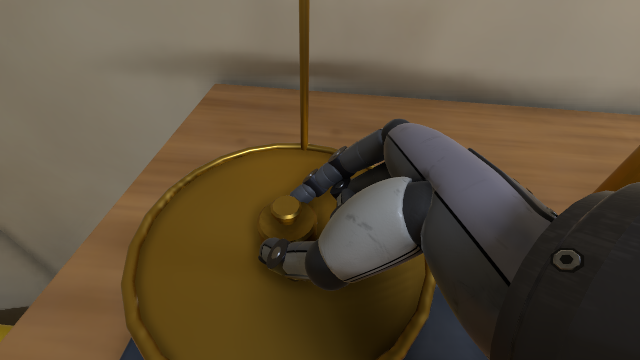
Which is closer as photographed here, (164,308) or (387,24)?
(164,308)

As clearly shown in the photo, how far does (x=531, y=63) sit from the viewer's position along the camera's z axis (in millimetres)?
372

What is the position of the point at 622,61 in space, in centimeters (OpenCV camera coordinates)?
(38.4, -15.0, 36.1)

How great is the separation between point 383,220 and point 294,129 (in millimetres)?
269

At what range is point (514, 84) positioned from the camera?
0.392 meters

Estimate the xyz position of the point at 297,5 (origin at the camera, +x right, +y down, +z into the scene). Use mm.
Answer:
(-28, -215, 350)

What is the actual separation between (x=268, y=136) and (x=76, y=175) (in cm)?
53.1

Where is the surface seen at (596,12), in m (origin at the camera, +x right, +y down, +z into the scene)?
(0.319, -0.193, 0.328)

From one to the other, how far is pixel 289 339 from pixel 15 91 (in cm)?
63.7

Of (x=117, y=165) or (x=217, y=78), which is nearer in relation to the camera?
(x=217, y=78)

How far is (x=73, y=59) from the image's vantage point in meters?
0.423

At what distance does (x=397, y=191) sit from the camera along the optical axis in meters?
0.080

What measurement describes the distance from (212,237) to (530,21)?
423 millimetres

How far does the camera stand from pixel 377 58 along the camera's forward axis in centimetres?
38.4

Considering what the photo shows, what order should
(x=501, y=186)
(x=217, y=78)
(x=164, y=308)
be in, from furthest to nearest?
(x=217, y=78) > (x=164, y=308) > (x=501, y=186)

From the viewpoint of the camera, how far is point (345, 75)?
0.404m

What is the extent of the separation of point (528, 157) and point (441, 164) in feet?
0.989

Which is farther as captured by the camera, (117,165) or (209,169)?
(117,165)

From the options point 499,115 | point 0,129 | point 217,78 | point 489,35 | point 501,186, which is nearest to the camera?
point 501,186

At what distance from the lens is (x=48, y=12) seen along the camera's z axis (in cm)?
38.1

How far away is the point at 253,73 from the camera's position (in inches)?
16.27

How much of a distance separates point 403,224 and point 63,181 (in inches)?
31.00

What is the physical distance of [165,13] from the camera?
36.9cm
